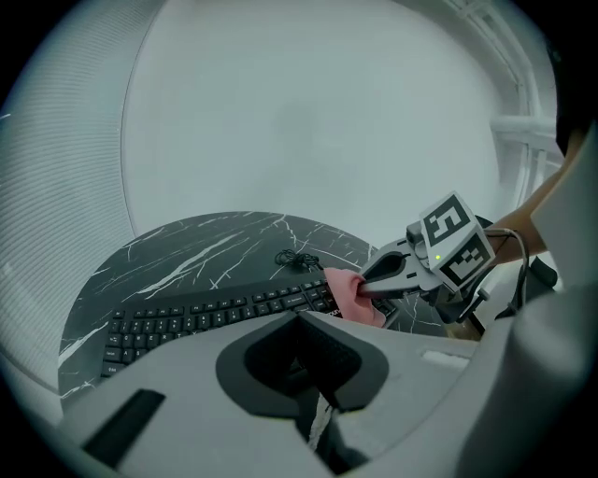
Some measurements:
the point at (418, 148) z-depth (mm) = 669
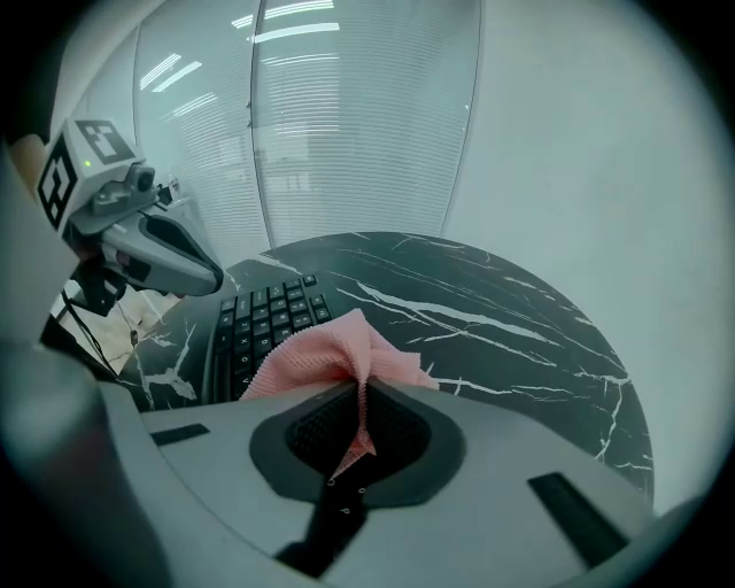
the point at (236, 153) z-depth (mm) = 641
